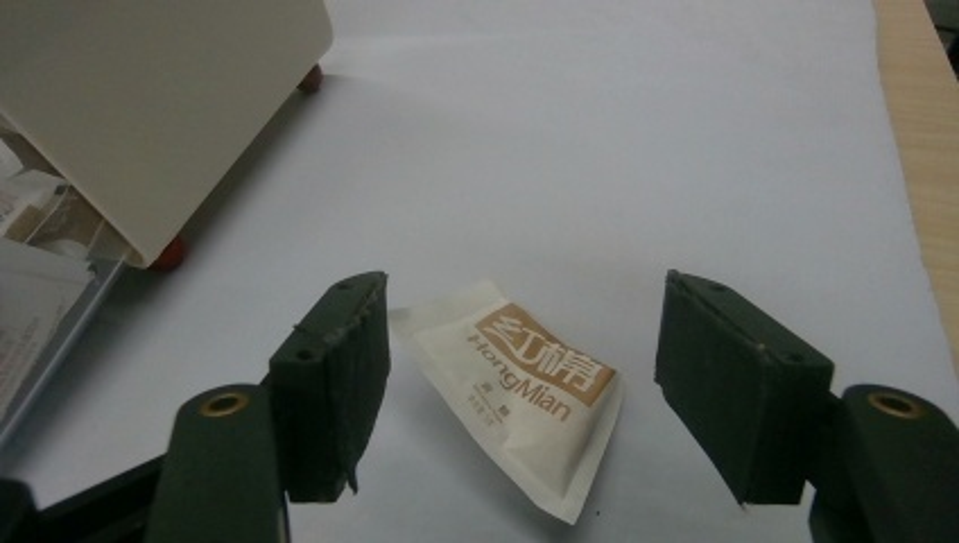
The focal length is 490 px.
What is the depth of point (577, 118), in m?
0.225
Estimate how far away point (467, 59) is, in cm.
26.5
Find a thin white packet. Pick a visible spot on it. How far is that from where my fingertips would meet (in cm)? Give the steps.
Where the fingertips would meet: at (517, 299), depth ≈ 11.2 cm
Thin white packet: at (530, 394), depth ≈ 13.4 cm
Ahead = object depth - fingertip depth = 13.4 - 11.2 = 2.2 cm
Right of the fingertips ≈ 0.5 cm
Down from the fingertips ≈ 2.7 cm
Distance = sqrt(ahead^2 + right^2 + down^2) = sqrt(2.2^2 + 0.5^2 + 2.7^2) = 3.5 cm
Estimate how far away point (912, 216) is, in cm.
19.1
